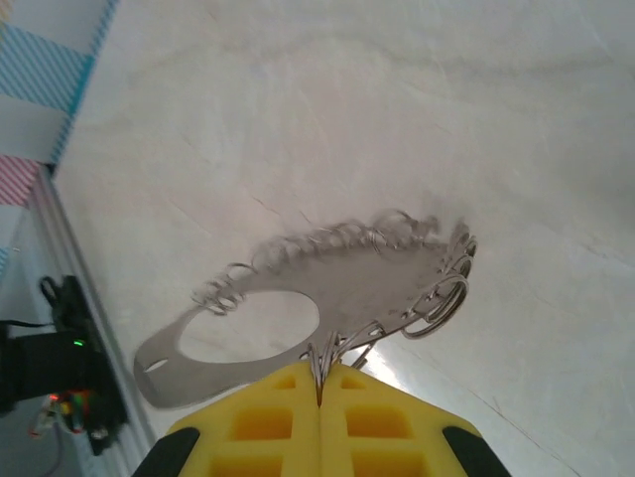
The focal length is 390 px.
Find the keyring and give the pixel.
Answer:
[347,283]

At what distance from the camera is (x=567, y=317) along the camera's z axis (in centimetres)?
15.9

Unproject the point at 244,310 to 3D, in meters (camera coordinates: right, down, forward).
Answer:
(-0.049, 0.050, 0.278)

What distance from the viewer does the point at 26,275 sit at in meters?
0.571

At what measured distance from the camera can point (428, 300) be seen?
190mm

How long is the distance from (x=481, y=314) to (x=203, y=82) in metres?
0.277

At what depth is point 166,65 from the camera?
1.193 feet

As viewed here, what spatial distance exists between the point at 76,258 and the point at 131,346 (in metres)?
0.162

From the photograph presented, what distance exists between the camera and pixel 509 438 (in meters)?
0.169

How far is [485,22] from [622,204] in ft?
0.342

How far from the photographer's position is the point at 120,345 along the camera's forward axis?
38.7 centimetres

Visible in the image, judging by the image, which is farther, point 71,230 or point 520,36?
point 71,230

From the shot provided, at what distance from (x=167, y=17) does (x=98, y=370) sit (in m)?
0.358

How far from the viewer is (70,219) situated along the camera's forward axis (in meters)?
0.483

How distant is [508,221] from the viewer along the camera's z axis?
175mm

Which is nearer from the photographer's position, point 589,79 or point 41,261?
point 589,79

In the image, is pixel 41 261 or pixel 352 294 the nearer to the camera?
pixel 352 294

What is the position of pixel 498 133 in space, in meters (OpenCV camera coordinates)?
(0.086, -0.049, 0.179)
